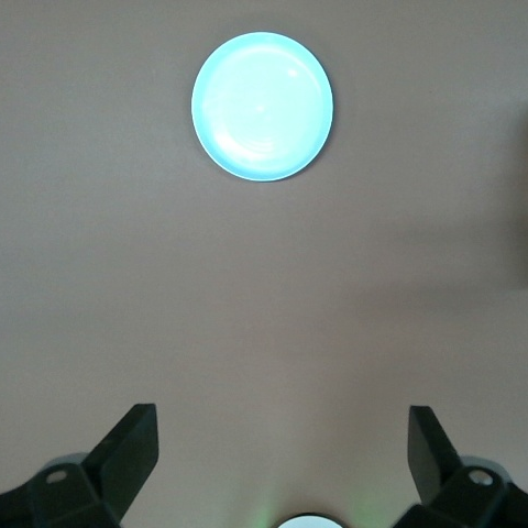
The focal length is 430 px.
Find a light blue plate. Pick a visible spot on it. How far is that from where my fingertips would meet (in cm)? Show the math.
Where the fingertips would meet: at (282, 430), depth ~ 16.4 cm
Light blue plate: at (262, 106), depth ~ 56.0 cm
Forward = object depth - fingertip depth = 56.0 - 16.4 = 39.6 cm
Right of the fingertips ~ -5.2 cm
Down from the fingertips ~ -27.7 cm
Distance = sqrt(forward**2 + right**2 + down**2) = sqrt(39.6**2 + (-5.2)**2 + (-27.7)**2) = 48.6 cm
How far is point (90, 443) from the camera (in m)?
0.68
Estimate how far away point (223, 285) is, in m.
0.62
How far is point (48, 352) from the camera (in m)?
0.65
